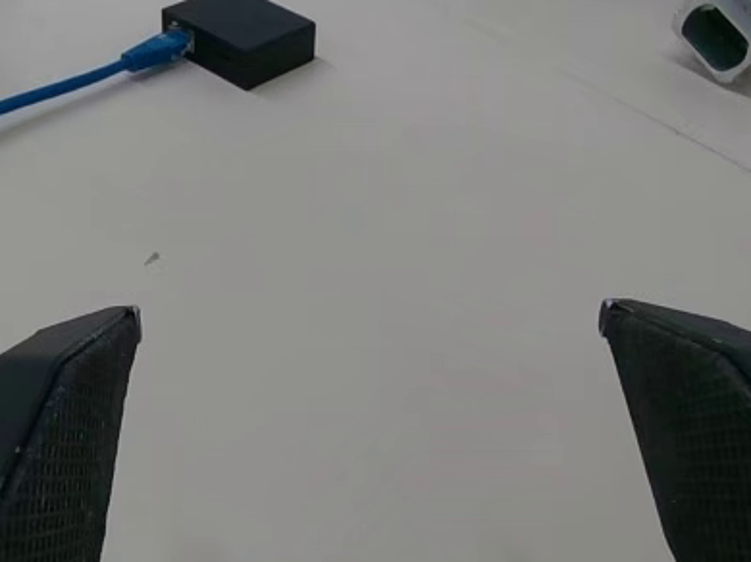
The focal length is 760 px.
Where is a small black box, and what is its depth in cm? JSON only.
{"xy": [249, 39], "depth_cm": 31.6}
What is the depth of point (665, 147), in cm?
31.3
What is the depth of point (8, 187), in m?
0.258
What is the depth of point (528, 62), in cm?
35.8
